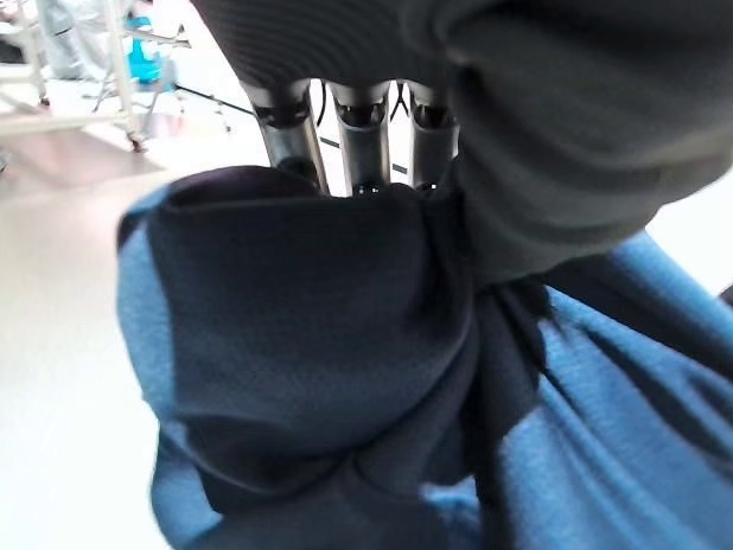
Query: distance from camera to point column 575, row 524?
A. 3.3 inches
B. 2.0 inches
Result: A. 3.3 inches
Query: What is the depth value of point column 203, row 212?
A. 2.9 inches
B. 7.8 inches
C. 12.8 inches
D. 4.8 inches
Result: A. 2.9 inches
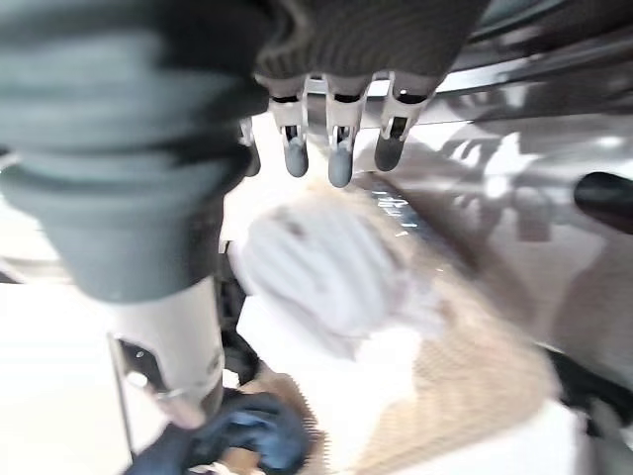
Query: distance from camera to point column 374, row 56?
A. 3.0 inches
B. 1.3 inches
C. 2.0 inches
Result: A. 3.0 inches
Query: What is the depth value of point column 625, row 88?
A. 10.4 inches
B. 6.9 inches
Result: A. 10.4 inches
